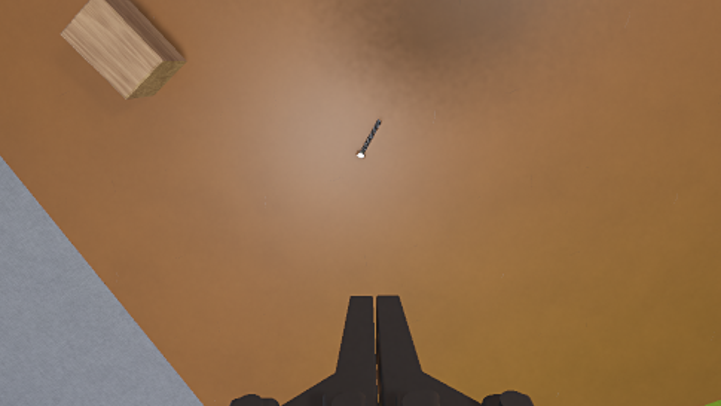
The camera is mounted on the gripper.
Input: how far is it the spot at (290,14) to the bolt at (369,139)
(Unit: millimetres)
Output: 119 mm
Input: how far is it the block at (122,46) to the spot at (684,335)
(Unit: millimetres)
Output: 591 mm
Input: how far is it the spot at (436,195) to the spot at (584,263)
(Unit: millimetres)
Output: 168 mm
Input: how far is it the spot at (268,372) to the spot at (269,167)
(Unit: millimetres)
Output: 231 mm
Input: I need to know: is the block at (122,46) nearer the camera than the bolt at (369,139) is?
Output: yes
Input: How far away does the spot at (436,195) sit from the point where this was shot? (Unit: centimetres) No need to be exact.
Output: 38 cm
